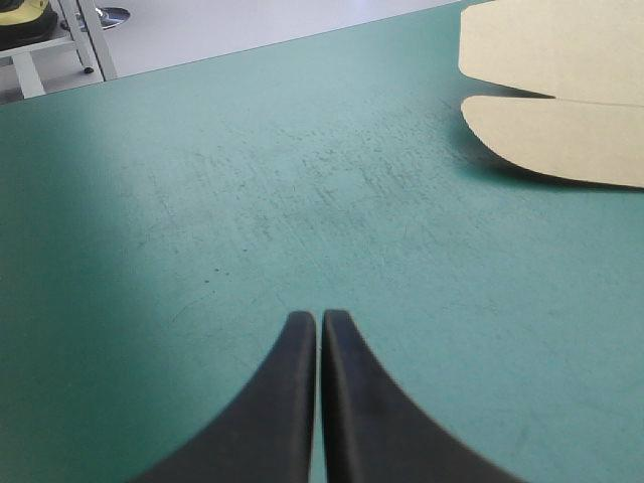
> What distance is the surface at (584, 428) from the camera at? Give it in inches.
11.6 in
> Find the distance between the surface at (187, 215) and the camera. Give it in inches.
18.5 in
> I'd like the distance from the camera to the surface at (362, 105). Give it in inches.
24.5 in
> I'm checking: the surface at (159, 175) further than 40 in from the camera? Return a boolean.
false
